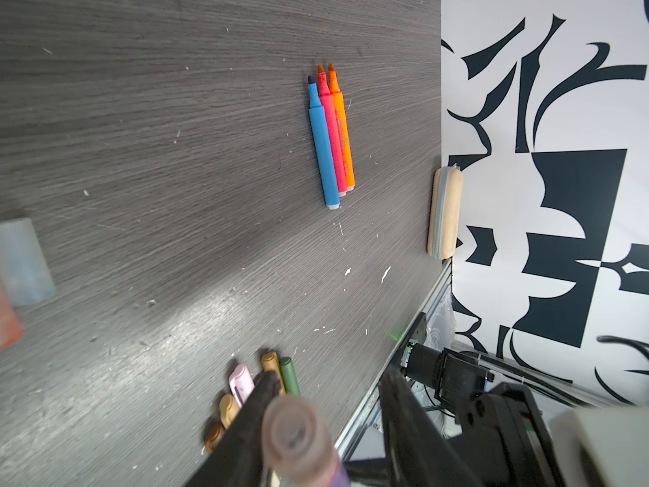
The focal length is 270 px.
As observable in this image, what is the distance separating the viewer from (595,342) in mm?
608

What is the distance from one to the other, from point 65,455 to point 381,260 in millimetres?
366

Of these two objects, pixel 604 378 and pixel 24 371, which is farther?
pixel 604 378

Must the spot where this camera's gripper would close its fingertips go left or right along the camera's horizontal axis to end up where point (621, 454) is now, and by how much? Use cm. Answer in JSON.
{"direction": "right", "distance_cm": 7.5}

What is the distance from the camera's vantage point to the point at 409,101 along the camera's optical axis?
43.2 centimetres

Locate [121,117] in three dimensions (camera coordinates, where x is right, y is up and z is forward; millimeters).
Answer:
(-116, 67, 154)

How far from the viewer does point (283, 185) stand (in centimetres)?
25.4

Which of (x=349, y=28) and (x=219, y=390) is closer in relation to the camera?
(x=219, y=390)

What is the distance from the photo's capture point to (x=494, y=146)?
1.877 ft

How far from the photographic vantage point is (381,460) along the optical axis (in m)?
0.137

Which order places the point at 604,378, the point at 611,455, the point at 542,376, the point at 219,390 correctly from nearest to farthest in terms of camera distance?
the point at 611,455 → the point at 219,390 → the point at 604,378 → the point at 542,376

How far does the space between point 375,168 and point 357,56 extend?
12.9cm

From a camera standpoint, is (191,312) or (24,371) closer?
(24,371)

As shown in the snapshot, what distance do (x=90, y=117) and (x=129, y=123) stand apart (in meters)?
0.018

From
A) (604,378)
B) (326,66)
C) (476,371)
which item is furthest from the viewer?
(604,378)

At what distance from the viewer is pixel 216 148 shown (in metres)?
0.199

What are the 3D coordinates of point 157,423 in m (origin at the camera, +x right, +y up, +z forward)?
(-0.116, -0.117, 0.196)

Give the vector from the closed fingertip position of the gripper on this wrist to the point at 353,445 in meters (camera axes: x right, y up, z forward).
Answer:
(0.044, -0.242, 0.333)

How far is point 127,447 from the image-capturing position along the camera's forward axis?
0.185 m

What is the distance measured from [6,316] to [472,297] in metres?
0.837

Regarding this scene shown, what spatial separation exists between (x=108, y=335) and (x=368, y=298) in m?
0.315

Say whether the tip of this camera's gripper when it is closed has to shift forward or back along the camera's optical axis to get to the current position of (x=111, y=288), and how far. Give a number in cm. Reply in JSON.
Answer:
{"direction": "forward", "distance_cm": 6.7}

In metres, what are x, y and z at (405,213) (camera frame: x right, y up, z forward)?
(0.144, 0.051, 0.476)

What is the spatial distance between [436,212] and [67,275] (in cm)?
55.1

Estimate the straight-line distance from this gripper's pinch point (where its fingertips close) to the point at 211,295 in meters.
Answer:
0.147

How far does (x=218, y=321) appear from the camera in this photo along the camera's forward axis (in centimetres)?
22.1

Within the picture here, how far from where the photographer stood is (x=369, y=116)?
34.8 cm
